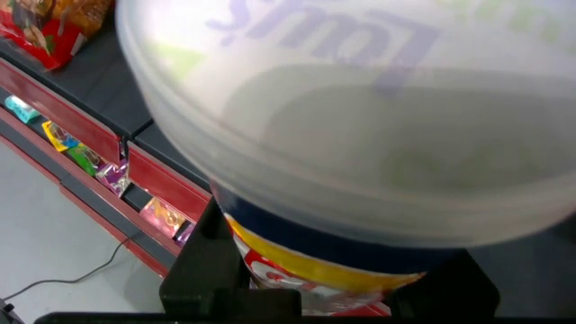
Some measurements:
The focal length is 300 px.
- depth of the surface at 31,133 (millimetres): 830
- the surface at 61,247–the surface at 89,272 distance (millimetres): 159
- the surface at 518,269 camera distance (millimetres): 244
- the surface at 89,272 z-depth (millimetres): 1083
